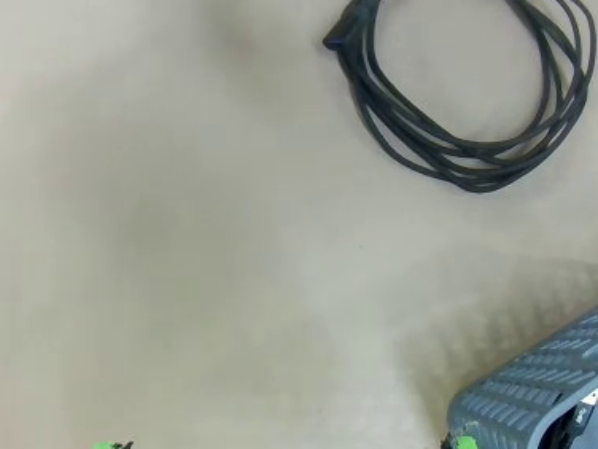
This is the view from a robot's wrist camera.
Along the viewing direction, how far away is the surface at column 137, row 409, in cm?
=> 31.2cm
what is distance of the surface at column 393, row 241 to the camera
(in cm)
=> 34.1cm
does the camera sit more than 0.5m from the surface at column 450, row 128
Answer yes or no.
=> No
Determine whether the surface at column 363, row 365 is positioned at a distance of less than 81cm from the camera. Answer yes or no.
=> Yes
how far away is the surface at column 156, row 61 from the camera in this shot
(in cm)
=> 34.3cm
